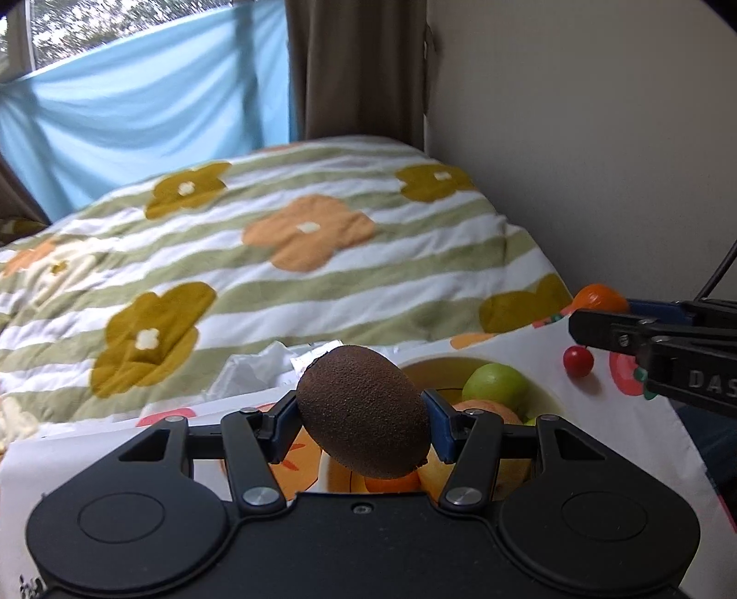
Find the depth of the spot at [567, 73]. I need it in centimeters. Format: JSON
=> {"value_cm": 56.2}
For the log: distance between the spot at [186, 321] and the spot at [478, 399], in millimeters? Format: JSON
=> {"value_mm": 536}
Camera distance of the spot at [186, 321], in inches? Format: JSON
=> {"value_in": 22.3}
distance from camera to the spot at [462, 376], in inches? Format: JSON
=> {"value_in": 10.6}
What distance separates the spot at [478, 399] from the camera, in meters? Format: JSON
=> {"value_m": 0.206}
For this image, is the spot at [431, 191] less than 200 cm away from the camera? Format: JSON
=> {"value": true}
